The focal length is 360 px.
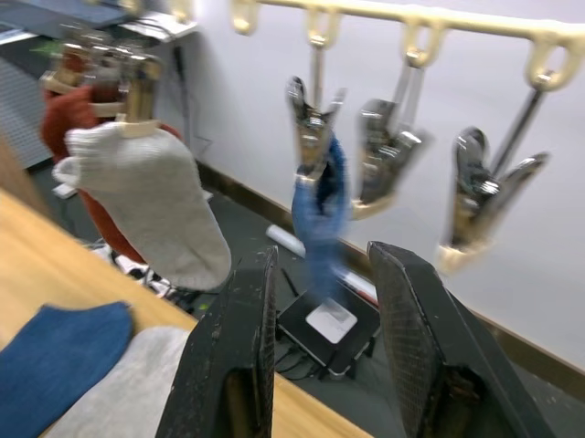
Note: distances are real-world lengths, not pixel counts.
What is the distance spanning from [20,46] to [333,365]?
111.2 centimetres

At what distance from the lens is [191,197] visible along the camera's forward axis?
0.295m

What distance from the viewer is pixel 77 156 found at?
21.9 centimetres

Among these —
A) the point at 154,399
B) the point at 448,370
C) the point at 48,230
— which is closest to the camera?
the point at 448,370

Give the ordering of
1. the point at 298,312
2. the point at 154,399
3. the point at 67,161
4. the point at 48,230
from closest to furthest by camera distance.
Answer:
1. the point at 67,161
2. the point at 154,399
3. the point at 48,230
4. the point at 298,312

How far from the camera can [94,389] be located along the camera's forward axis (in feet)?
0.985

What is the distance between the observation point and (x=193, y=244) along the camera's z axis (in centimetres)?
33.5

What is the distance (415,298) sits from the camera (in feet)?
0.235

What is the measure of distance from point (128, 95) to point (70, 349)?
240 millimetres

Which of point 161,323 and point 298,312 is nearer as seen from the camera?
point 161,323

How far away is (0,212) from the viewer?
44.0 centimetres

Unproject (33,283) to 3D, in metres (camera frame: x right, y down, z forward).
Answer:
(-0.274, 0.072, 0.373)

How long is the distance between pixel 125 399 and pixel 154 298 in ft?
0.322

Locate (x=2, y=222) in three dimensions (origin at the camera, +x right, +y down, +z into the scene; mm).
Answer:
(-353, 9, 429)

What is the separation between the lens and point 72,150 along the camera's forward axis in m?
0.218

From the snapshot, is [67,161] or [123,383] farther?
[123,383]

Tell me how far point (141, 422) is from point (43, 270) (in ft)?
0.689

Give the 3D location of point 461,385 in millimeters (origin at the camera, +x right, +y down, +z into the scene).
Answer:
(28, 29, 61)

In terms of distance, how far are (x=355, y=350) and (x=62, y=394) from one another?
0.810 metres

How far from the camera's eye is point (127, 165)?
239 millimetres

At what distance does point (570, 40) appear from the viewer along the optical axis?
0.173 m

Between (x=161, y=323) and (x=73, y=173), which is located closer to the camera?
(x=73, y=173)

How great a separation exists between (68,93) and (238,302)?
0.233 meters
